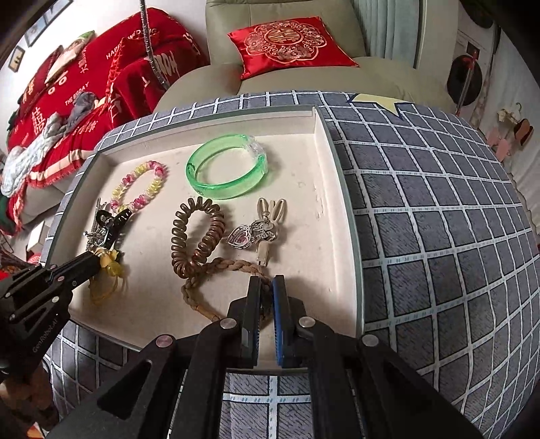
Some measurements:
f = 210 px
I need to know: is the spot at pixel (224, 120) nearer the camera than the spot at pixel (315, 370) is? Return a boolean.
false

what is distance of the tray at (324, 189) to the camera
around 16.1 centimetres

Which one is closer to the lens, the spot at pixel (225, 330) or the spot at pixel (317, 149), in this image?
the spot at pixel (225, 330)

From the camera's point of view, is the spot at pixel (188, 299) or the spot at pixel (98, 246) farther away?
the spot at pixel (98, 246)

Can you tell how far the spot at pixel (125, 278) is from the camera?
around 14.5 centimetres

Work out how far the spot at pixel (125, 278) is from the tray at (324, 189).
around 18.3 centimetres

Could you tell me how far apart the spot at pixel (98, 246) and the spot at pixel (317, 149) really are?
around 23.8 centimetres

